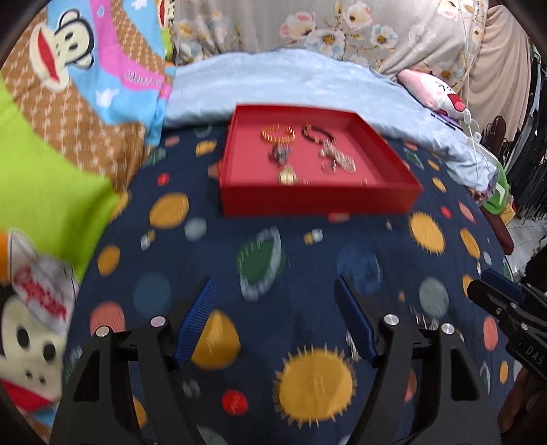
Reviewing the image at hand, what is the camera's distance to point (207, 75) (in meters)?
0.55

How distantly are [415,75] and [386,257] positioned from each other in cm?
118.0

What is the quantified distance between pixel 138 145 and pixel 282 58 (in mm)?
900

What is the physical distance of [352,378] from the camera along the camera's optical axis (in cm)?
12.8

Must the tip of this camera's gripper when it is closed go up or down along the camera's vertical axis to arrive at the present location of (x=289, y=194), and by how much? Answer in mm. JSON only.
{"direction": "up", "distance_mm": 62}

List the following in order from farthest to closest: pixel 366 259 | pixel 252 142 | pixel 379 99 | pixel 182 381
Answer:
pixel 379 99, pixel 252 142, pixel 366 259, pixel 182 381

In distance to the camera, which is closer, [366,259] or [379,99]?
[366,259]

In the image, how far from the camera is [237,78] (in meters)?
0.50

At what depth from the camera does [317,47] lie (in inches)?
32.14

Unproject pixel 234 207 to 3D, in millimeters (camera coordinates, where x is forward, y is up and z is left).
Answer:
(216, 15, 40)

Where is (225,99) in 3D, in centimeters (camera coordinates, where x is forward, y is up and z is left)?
(38.1, 25.8, 10.2)

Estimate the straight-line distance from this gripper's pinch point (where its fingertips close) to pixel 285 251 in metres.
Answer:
0.08

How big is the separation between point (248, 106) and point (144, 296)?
0.34 metres

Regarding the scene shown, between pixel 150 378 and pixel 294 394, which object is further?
pixel 294 394

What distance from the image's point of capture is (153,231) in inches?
8.23

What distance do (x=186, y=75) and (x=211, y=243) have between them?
70.2 centimetres

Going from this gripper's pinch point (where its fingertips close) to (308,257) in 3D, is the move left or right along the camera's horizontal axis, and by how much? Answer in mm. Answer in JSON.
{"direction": "right", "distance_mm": 34}

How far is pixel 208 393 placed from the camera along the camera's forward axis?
0.12 meters

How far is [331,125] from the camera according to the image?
383 millimetres

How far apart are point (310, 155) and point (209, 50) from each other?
1012 millimetres

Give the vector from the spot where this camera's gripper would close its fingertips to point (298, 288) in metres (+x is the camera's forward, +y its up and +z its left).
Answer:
(0.051, -0.024, -0.022)

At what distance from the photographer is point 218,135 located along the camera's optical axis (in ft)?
1.16

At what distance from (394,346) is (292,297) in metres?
0.13

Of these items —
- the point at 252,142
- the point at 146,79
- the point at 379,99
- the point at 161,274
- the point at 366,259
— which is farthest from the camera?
the point at 379,99

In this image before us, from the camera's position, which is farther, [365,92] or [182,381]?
[365,92]

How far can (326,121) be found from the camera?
0.38 m

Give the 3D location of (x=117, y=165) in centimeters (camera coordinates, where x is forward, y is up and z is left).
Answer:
(24.3, 8.6, 23.5)
